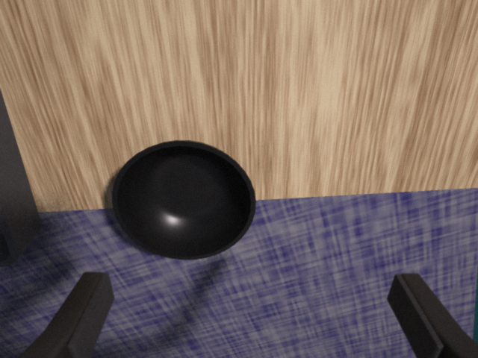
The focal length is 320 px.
Q1. what in-plane offset gets the end effector aligned with point (87, 22) in the wrist cam view
A1. left 8cm and up 8cm

Q2. Distance, please: fingertips to the bowl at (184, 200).
A2. 12cm

Q3. Relative to the gripper's current aim, how far over and up or down is point (116, 332)?
A3. left 11cm and down 17cm

Q4. Is 30cm more than the distance from the fingertips to point (426, 184)? True or false?
A4. true

Q5. i need the depth for point (87, 22)
A5. 17cm

Q6. Quick one: depth of point (116, 332)?
A6. 29cm

